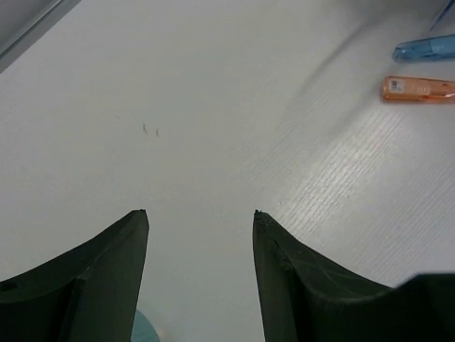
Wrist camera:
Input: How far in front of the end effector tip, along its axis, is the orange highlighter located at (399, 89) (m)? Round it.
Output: About 0.25 m.
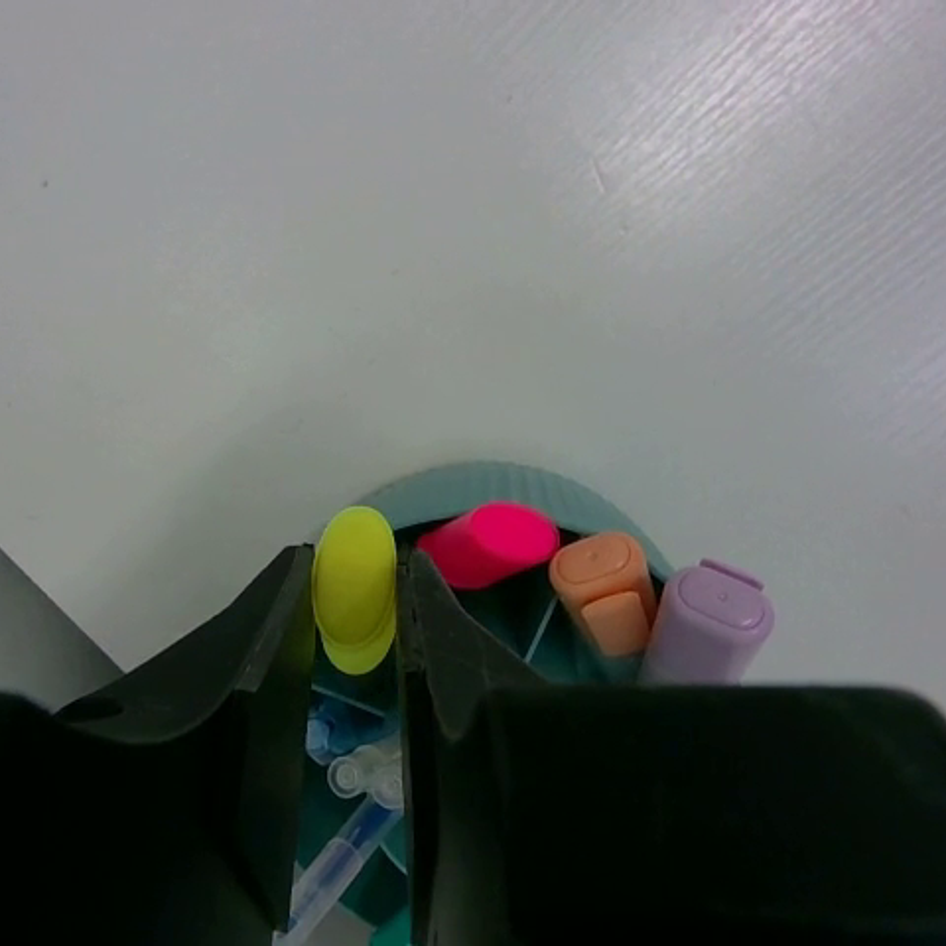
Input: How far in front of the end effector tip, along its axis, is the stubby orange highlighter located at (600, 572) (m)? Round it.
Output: About 0.02 m.
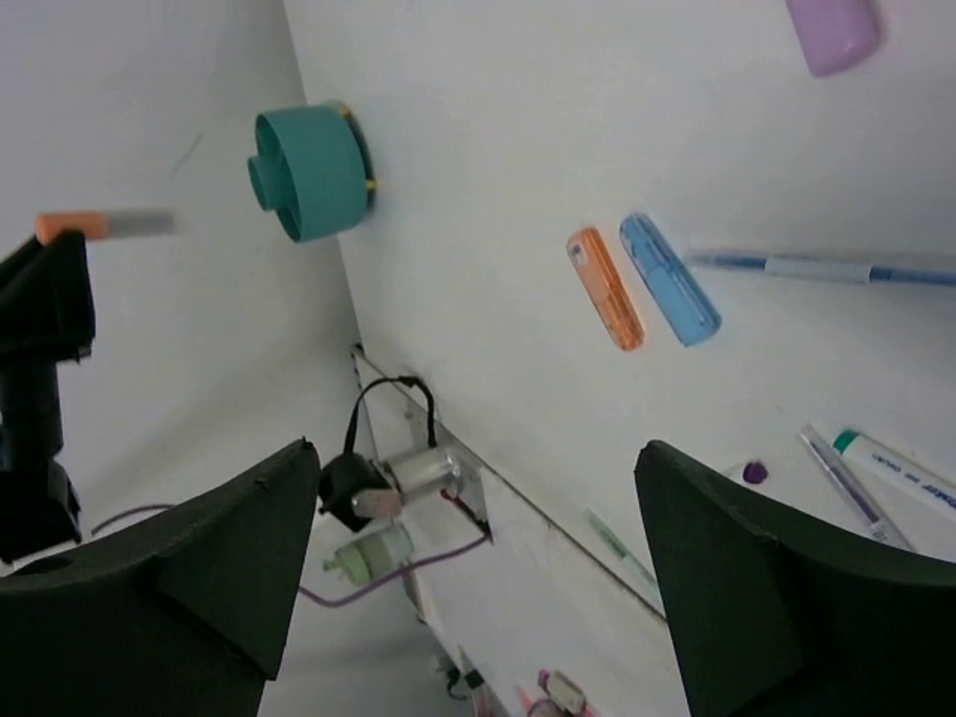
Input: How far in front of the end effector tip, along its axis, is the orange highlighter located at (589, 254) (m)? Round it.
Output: About 0.22 m.
